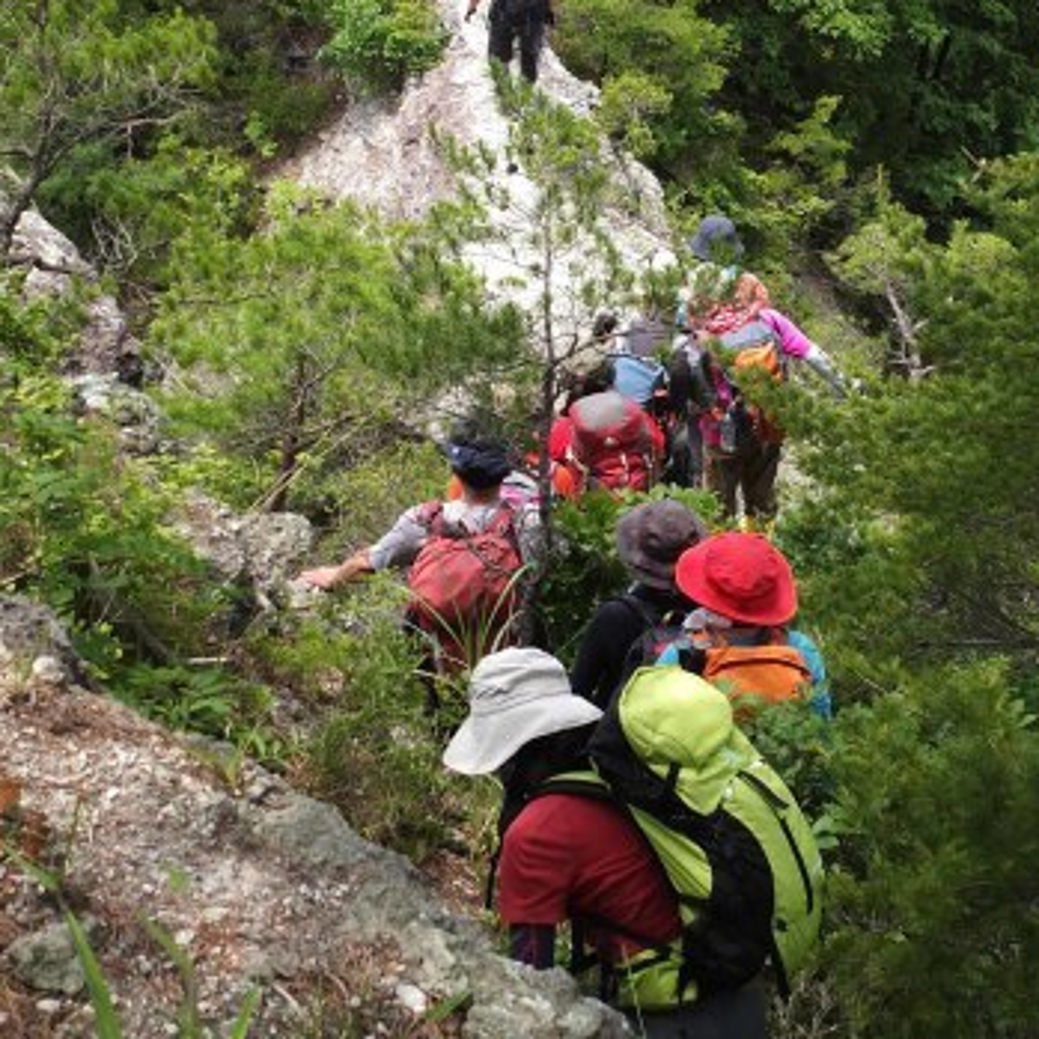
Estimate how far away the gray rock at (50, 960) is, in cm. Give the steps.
Edge pixels: (7, 961), (81, 962)
Physical size ≈ 13.0 cm
Apparent size = sqrt((81 - 7)^2 + (962 - 961)^2) = 74 px
Focal length ≈ 1670 px
Depth = focal length * physical size / apparent size = 1670 * 13.0 / 74 = 293.4 cm
